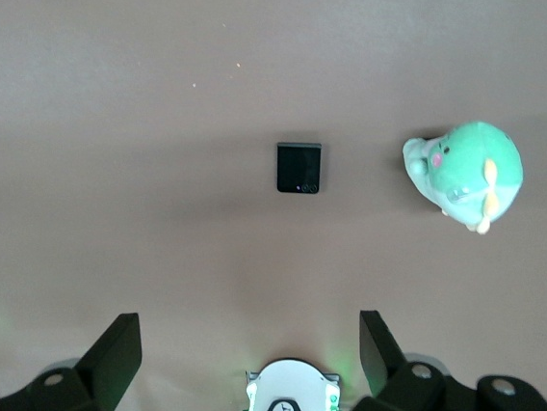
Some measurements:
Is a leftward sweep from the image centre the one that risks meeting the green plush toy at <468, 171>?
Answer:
no
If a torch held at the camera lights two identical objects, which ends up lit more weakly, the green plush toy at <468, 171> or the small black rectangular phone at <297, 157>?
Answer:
the small black rectangular phone
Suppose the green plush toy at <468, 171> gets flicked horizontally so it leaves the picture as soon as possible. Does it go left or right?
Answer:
right
